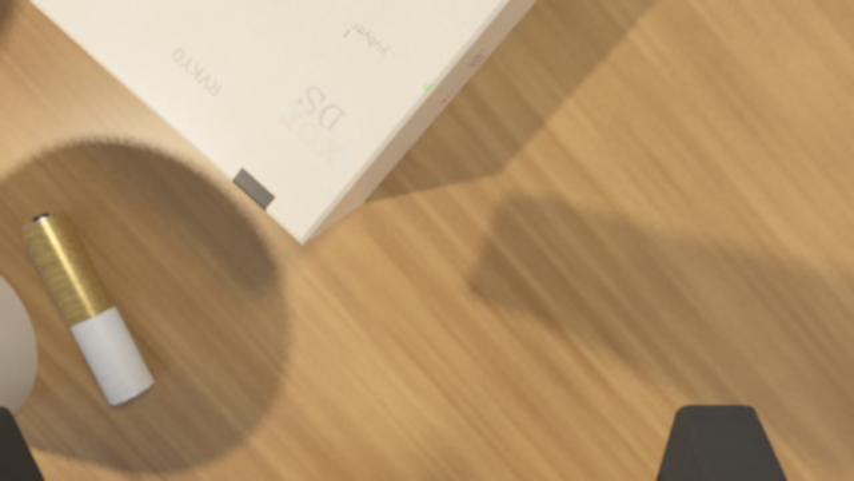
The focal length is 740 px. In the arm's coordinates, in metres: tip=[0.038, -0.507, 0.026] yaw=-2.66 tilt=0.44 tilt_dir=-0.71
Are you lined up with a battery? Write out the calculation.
Battery: at (87, 306)
Where the gripper would land: (435, 295)
Gap right in the image: about -0.075 m
Gap up in the image: about -0.004 m
Image right, in the arm's axes = (cos(yaw), sin(yaw)) = (cos(-2.66), sin(-2.66)) = (-0.886, -0.463)
Image up, in the arm's axes = (-sin(yaw), cos(yaw)) = (0.463, -0.886)
Move = gap right * image right + gap up * image up = -0.075 * (-0.886, -0.463) + (-0.004) * (0.463, -0.886) = (0.065, 0.038) m
Goal = tip + move = (0.038, -0.507) + (0.065, 0.038) = (0.103, -0.469) m
Distance to move = sqrt(0.065^2 + 0.038^2) = 0.075 m
Lined up (within 0.02 m)? 0.075 >= 0.02, so no
